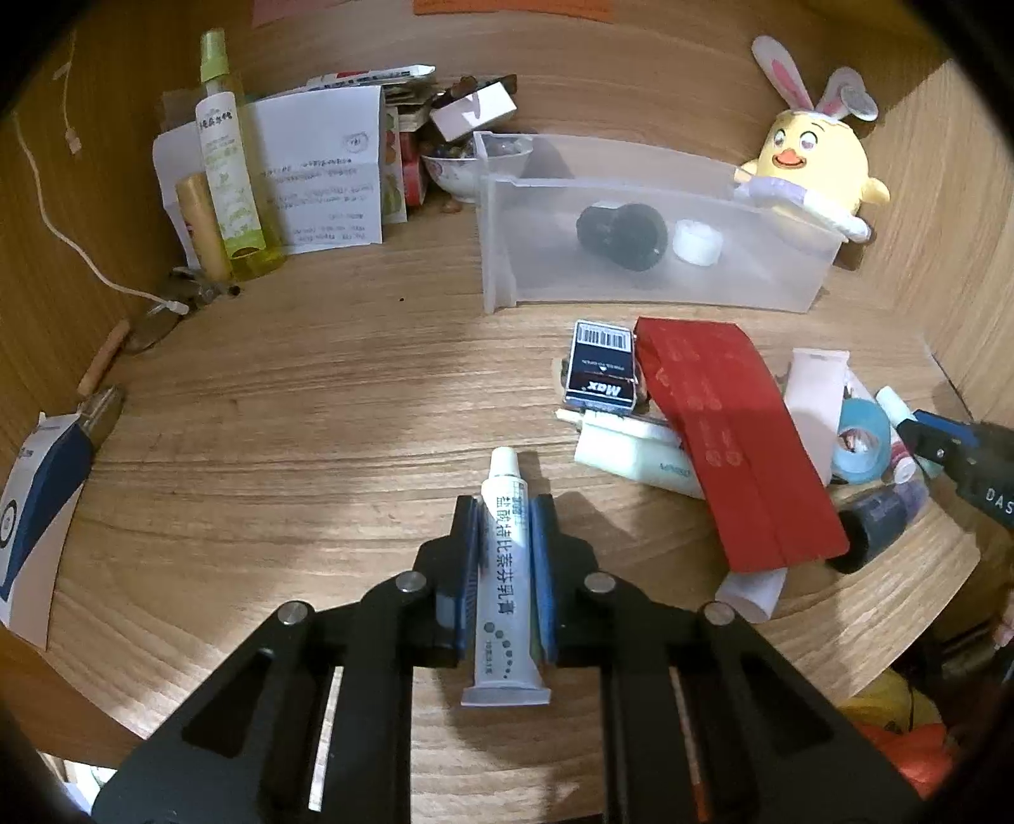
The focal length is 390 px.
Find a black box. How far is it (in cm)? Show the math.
Pixel: (603, 374)
Opposite edges: (569, 362), (634, 372)
Apparent size = sqrt((634 - 569)^2 + (372 - 362)^2) = 66 px
Actual size: about 2.8 cm
Distance from the camera = focal length * actual size / apparent size = 390 * 2.8 / 66 = 16.5 cm
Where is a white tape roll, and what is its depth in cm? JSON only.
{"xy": [697, 243], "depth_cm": 18.8}
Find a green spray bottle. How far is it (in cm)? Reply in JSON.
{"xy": [229, 165], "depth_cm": 18.3}
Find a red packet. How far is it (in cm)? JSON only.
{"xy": [728, 437], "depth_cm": 12.2}
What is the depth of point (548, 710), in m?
0.088
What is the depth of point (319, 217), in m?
0.259
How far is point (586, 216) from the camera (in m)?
0.173
